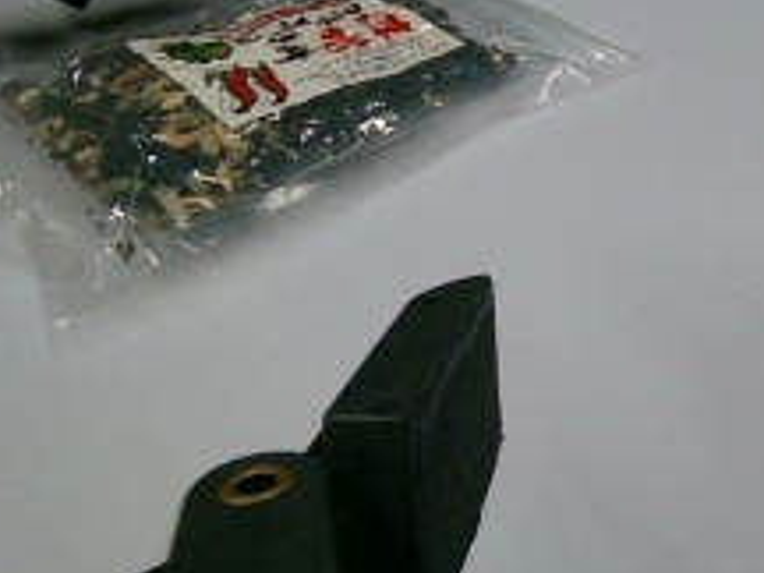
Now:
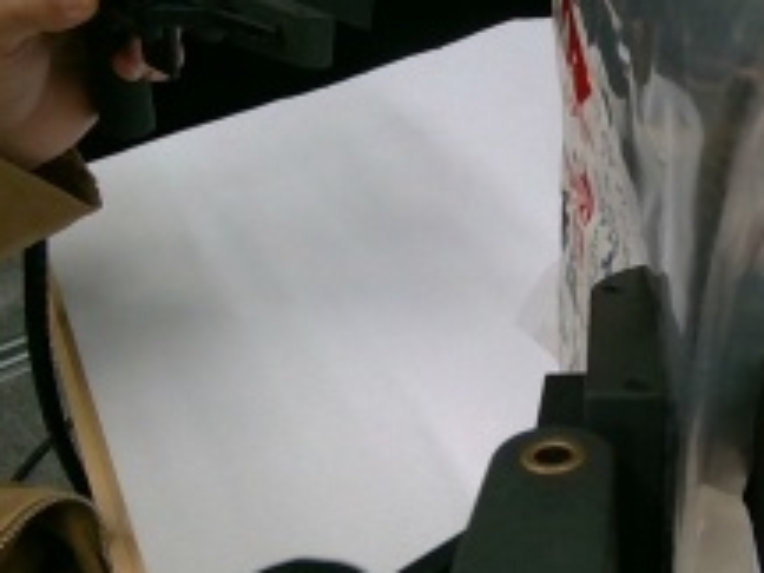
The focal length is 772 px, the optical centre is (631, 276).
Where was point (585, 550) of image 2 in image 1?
on the gripper
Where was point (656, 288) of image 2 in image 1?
moved
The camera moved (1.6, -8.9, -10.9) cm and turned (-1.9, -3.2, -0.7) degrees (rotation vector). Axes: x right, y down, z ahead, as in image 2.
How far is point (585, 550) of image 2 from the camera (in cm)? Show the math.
Match in image 1: it moves with the camera, so can't triangulate
Depth ≈ 5.8 cm
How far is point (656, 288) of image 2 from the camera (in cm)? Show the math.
Match in image 1: it moved, so can't triangulate
Depth ≈ 9.9 cm
